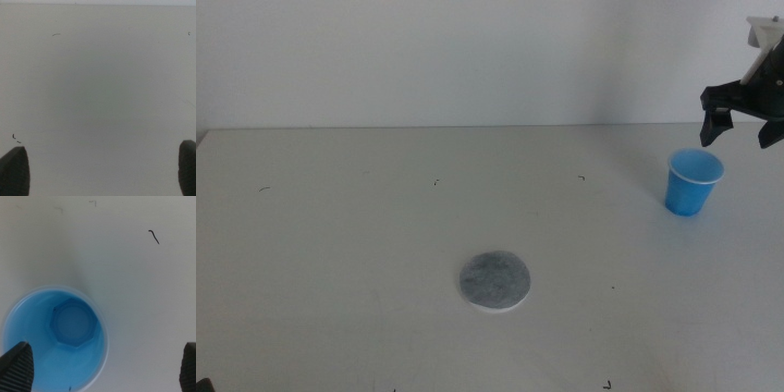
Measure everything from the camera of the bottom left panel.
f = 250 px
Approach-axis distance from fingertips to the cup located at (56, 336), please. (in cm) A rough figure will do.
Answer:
11 centimetres or so.
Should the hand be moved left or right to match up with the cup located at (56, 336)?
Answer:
Should be left.
